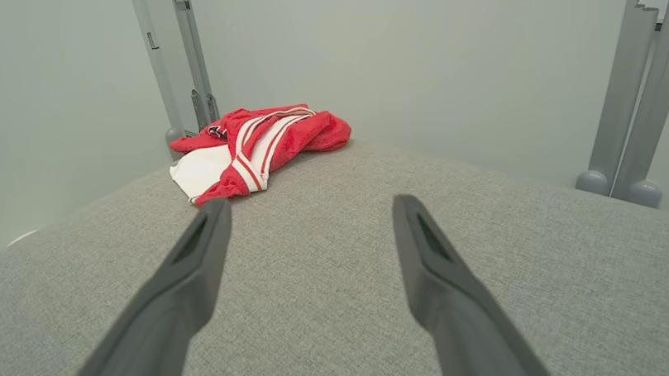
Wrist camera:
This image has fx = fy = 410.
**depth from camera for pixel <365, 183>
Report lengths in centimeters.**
39.3 centimeters

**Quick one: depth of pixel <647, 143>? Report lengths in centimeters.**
57.2 centimeters

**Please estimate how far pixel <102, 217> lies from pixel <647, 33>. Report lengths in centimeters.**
66.6 centimeters

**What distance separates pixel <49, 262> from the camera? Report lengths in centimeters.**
33.9 centimeters

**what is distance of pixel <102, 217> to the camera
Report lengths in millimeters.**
397 millimeters

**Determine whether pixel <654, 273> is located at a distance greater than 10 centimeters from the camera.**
yes

